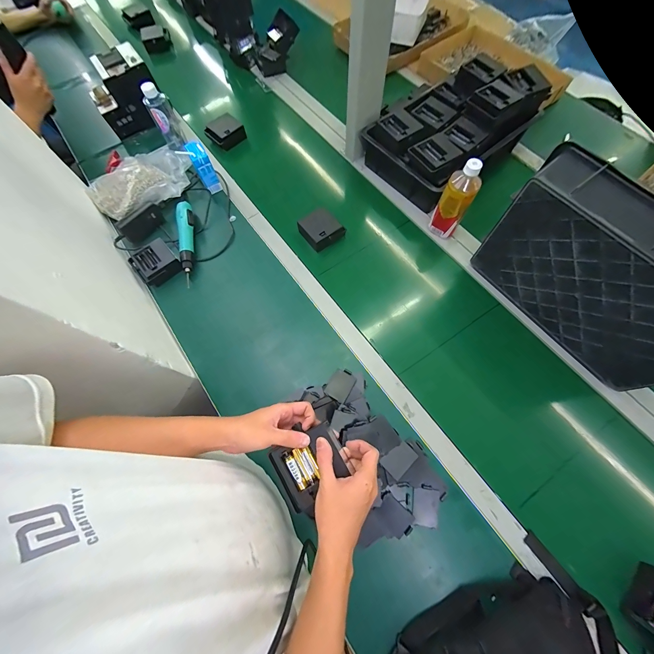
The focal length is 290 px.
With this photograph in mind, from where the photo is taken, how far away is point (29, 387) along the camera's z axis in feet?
0.957

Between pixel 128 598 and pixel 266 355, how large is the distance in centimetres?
45.6

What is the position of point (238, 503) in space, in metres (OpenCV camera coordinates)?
(-0.103, 0.205, 0.334)

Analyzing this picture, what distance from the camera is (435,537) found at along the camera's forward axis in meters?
0.500

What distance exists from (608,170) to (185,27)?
1.855 meters

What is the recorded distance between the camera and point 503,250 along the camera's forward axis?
587 millimetres

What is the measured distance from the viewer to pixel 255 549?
31.3 cm

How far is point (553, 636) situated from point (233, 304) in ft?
2.560

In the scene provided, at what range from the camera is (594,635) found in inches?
17.37

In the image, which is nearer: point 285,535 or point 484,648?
point 285,535

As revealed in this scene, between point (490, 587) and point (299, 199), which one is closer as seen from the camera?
point (490, 587)

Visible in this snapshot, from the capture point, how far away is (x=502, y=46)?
1.023 meters

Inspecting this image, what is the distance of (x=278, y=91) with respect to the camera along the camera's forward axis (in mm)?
1061

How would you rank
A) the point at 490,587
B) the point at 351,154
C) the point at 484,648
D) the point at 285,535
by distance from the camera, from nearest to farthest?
the point at 285,535 → the point at 484,648 → the point at 490,587 → the point at 351,154

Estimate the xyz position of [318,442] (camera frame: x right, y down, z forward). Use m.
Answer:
(-0.012, 0.153, 0.382)

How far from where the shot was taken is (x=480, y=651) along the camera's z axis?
1.339ft

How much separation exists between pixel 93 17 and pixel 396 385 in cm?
207.0

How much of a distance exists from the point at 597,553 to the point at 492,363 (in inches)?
15.71

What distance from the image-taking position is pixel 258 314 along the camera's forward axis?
0.666 m

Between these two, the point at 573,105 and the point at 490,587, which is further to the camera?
the point at 573,105

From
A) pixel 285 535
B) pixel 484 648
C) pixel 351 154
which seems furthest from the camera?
pixel 351 154

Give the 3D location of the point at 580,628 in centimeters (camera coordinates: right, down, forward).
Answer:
(36.9, 43.8, 41.9)

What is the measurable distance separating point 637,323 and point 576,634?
1.541 feet
